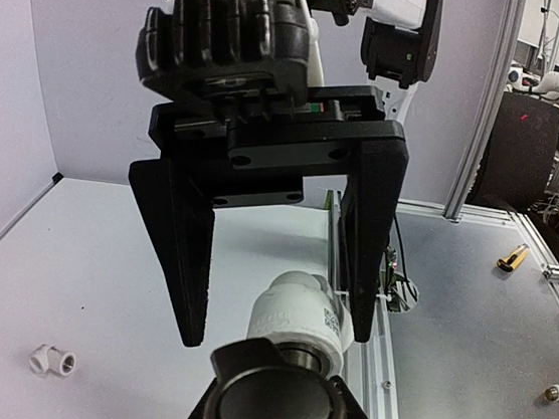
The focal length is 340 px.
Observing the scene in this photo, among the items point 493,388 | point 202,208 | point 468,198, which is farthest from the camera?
point 468,198

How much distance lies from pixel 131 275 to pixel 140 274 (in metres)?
0.017

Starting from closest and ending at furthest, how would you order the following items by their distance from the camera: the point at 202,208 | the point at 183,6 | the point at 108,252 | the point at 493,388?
the point at 183,6, the point at 202,208, the point at 493,388, the point at 108,252

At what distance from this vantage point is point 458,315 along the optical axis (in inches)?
20.63

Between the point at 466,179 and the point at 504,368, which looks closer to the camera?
the point at 504,368

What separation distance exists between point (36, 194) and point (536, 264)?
126.3cm

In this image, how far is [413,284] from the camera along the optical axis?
57.9 cm

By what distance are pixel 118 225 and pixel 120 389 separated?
0.374 meters

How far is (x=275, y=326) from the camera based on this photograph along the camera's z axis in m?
0.113

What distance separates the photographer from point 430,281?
0.590 meters

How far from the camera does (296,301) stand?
123mm

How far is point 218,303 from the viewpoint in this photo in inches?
20.88

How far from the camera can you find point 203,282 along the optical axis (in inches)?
6.16

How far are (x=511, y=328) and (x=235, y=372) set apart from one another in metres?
0.629

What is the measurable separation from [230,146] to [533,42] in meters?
2.911

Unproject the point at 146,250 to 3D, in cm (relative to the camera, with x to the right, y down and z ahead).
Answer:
(-25.4, 7.8, 61.6)

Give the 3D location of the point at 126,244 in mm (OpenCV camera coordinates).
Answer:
(-301, 68, 624)

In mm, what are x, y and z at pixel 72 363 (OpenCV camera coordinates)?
(-296, 219, 395)

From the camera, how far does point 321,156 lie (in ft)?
0.439

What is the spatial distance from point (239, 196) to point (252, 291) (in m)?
0.413

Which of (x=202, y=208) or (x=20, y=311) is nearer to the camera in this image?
(x=202, y=208)

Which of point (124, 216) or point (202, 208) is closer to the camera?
point (202, 208)

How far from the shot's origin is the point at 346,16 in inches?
8.00
